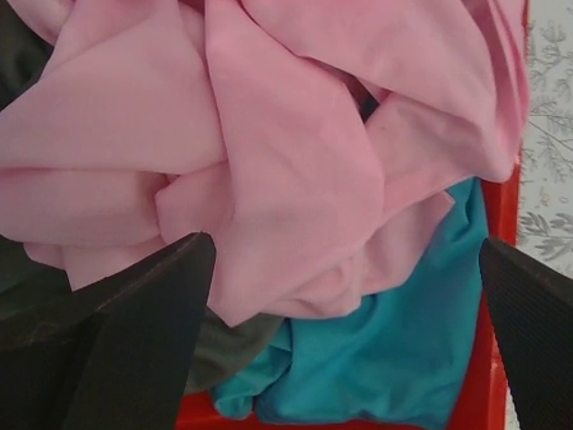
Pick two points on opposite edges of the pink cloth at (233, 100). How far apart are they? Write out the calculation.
Real size ~ 22.8 cm
Endpoints: (18, 100), (527, 100)
Size in the image = 527 - 18 = 509 px
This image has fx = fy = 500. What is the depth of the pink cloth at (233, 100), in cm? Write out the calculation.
Depth = focal length * real size / size in the image = 500 * 22.8 / 509 = 22.4 cm
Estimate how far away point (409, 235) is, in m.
0.298
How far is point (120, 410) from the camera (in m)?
0.091
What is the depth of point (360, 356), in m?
0.301
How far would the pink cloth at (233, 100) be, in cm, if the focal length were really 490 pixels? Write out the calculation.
Depth = focal length * real size / size in the image = 490 * 22.8 / 509 = 21.9 cm
